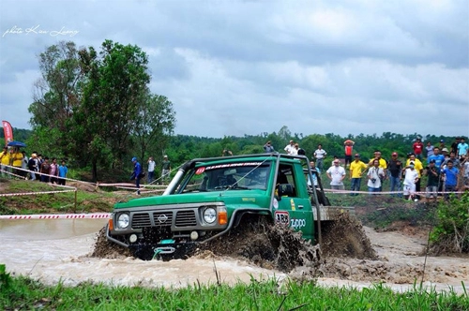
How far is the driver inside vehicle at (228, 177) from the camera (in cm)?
946.9
